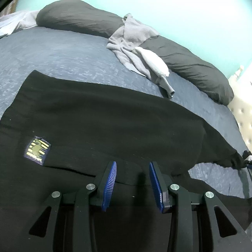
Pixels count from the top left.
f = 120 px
Which object lies further away from the lens, point (x=138, y=61) or the blue bedspread at (x=58, y=58)?
point (x=138, y=61)

With point (x=69, y=126) as zero, what's the depth of the dark pillows at (x=190, y=64)? In cm, please.
52.6

Compute the norm of the vector from the dark pillows at (x=190, y=64) to the black garment at (x=112, y=124). In cm, please.
82.1

